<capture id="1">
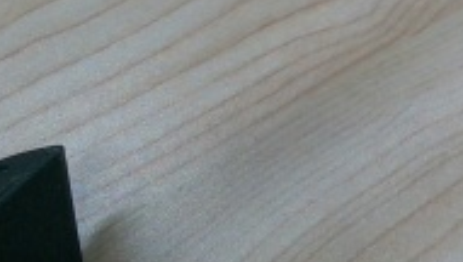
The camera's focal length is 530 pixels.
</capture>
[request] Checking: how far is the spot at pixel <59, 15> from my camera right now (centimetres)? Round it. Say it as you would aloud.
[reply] Twelve centimetres
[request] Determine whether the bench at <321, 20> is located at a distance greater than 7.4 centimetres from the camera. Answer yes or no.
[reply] Yes
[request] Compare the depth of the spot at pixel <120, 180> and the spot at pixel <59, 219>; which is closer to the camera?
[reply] The spot at pixel <59, 219>
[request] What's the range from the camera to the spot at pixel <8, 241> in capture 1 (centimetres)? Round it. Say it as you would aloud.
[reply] Seven centimetres
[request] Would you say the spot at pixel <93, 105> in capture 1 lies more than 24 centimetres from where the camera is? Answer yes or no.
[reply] No
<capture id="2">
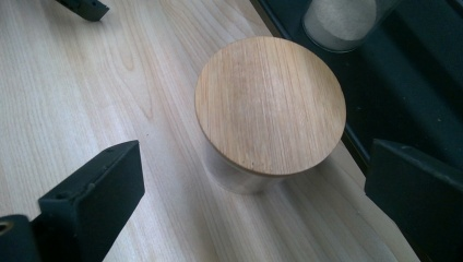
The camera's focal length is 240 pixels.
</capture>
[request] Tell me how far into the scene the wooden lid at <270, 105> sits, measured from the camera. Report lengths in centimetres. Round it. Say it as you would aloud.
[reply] Ten centimetres
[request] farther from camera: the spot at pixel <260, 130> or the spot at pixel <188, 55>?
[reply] The spot at pixel <188, 55>
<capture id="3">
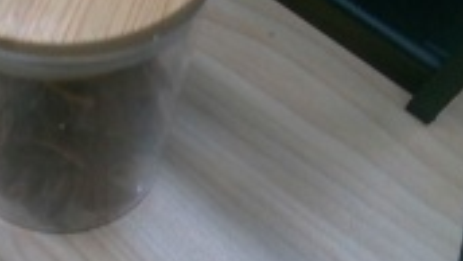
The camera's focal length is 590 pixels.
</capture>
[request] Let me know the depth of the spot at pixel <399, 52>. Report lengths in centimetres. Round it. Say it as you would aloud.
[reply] Twenty-two centimetres
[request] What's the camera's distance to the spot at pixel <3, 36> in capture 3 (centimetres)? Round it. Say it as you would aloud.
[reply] Nine centimetres
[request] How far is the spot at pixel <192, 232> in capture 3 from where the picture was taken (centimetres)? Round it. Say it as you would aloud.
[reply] Eighteen centimetres
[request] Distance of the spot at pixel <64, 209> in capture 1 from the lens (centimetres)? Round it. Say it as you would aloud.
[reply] Eight centimetres
